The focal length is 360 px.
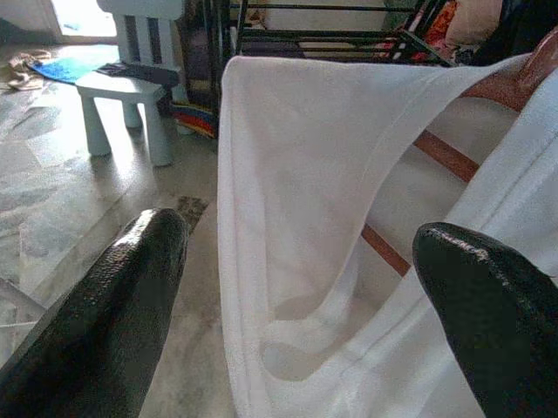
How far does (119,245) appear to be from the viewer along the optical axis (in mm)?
75

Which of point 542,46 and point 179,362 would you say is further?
point 179,362

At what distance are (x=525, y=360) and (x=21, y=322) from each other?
3.242 feet

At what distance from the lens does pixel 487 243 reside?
0.258ft

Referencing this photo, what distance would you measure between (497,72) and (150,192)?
1105 mm

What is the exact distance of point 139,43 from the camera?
1.19 m

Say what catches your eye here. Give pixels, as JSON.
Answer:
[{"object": "white cloth", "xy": [315, 174]}]

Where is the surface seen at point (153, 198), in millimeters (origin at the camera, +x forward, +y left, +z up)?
(1107, 398, 37)

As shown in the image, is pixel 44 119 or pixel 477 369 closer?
pixel 477 369

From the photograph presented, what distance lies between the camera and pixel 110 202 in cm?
108.0

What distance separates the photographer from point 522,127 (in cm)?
12.2

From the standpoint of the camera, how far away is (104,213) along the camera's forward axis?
3.432 ft

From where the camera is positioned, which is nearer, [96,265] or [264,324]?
[96,265]

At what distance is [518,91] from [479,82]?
0.01 m

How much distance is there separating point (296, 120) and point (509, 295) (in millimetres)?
169

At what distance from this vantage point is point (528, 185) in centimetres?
12.2

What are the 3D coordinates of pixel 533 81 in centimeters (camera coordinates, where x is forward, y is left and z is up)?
(12.4, -8.8, 4.5)

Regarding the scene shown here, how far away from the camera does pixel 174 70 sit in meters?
1.19
